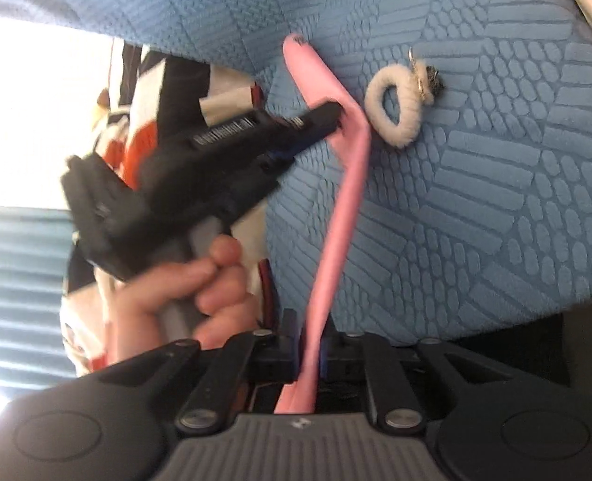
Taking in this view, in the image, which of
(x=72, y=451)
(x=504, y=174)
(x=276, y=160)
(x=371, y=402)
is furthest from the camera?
(x=276, y=160)

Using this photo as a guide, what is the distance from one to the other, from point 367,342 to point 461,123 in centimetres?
15.8

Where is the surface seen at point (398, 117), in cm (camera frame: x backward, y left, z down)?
(-23.3, -7.4, -8.9)

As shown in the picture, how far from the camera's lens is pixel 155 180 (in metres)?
0.17

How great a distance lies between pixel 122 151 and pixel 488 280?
0.60 meters

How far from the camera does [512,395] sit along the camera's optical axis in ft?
0.18

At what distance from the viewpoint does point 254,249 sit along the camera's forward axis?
1.399ft

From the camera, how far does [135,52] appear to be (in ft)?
2.68

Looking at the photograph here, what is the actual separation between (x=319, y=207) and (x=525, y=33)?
0.764 feet

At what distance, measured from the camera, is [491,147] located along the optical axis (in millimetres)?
168

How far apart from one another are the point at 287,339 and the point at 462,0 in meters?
0.23

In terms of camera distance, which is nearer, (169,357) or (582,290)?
(169,357)

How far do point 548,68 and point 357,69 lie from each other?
17.4 centimetres

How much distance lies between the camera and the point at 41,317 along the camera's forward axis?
2350 millimetres

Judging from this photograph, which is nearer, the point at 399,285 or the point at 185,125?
the point at 399,285

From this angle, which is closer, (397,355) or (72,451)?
(72,451)

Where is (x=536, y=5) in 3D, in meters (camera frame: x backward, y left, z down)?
(-0.126, -0.135, -0.133)

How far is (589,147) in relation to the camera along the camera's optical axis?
0.12 metres

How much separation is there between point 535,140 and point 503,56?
0.06m

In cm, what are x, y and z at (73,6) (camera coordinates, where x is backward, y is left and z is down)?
(-28.8, 27.4, -28.6)

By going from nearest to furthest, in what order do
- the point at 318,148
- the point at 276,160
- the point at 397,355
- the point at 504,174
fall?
the point at 397,355 < the point at 504,174 < the point at 276,160 < the point at 318,148

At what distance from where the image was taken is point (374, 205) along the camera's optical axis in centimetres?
25.9

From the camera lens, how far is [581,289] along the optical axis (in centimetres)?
11.9
